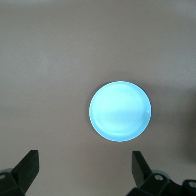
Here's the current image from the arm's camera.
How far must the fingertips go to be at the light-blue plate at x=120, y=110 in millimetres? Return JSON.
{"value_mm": 337}
